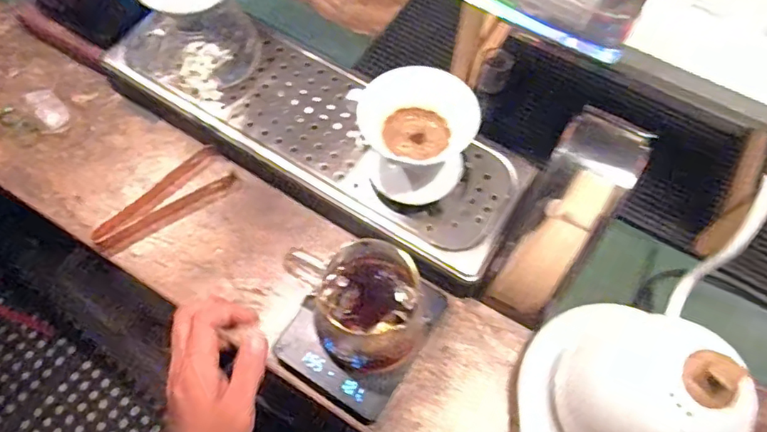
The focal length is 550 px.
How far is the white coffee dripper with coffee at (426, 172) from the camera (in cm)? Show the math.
Edge pixels: (414, 65), (414, 205)
Real span ≈ 14.6 cm
Span in pixels = 205 - 65 = 140 px
Distance from the camera = focal length * real span / span in pixels = 550 * 14.6 / 140 = 57.4 cm
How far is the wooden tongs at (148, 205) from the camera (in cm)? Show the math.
Edge pixels: (102, 253), (233, 170)
Real span ≈ 18.2 cm
Span in pixels = sqrt((233 - 102)^2 + (253 - 170)^2) = 155 px
Distance from the camera = focal length * real span / span in pixels = 550 * 18.2 / 155 = 64.6 cm
